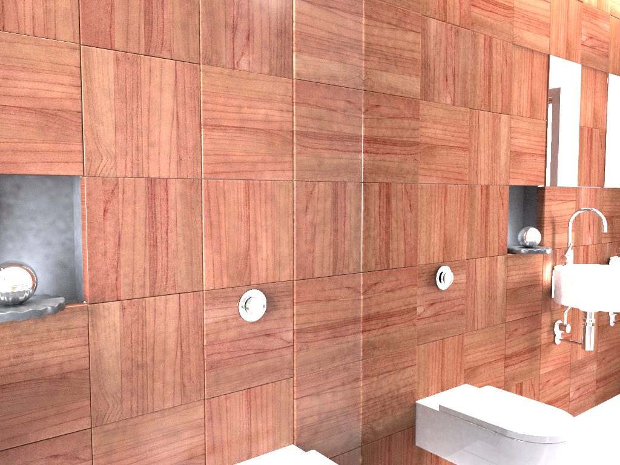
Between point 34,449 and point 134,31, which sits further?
point 134,31

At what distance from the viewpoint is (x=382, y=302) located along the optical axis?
5.99ft

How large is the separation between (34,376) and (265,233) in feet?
2.37

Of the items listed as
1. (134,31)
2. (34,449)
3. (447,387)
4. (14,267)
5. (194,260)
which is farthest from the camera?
(447,387)

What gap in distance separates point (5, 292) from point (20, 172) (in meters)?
0.28

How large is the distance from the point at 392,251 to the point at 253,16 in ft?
2.79

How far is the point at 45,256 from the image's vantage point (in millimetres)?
1383

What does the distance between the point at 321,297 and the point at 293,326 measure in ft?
0.45

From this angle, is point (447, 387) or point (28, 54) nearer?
point (28, 54)

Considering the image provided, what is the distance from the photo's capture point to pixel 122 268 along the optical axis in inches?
54.8

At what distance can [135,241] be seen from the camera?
55.4 inches

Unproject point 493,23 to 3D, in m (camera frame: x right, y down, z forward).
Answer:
(0.50, -0.56, 1.45)

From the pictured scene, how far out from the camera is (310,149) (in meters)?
1.73

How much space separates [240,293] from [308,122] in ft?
1.91

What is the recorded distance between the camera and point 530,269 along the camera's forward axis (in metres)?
1.40

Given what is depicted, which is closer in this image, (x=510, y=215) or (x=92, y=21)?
(x=92, y=21)

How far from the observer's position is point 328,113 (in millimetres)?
1768

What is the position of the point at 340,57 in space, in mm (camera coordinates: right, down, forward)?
(102, -583, 1786)

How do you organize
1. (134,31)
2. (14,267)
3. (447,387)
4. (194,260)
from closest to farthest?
(14,267)
(134,31)
(194,260)
(447,387)

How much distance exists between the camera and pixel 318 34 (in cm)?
173

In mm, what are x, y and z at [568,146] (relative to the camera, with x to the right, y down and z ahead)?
(628, -210, 1306)

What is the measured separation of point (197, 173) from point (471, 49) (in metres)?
0.85

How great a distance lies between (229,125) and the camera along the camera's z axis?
155 centimetres
